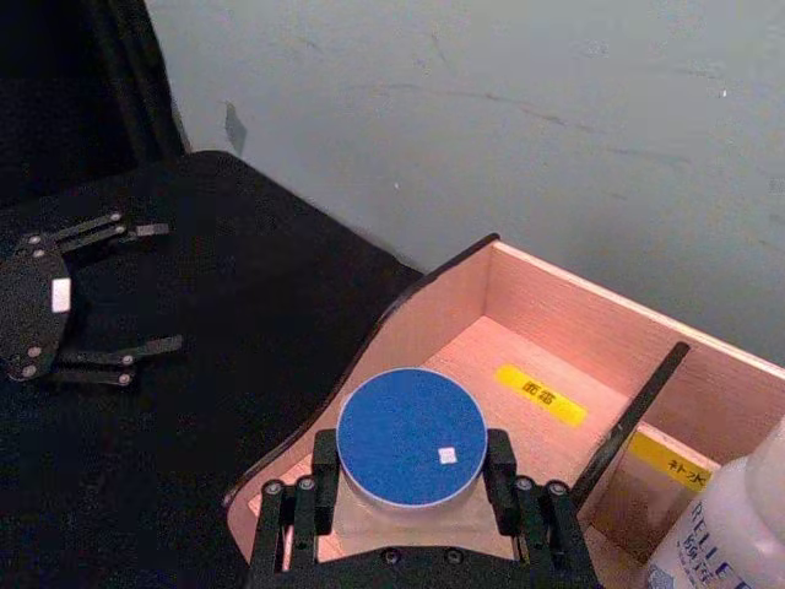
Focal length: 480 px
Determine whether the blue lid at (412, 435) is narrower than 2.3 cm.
Nope
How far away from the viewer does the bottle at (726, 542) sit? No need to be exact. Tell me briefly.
Close to 13 cm.
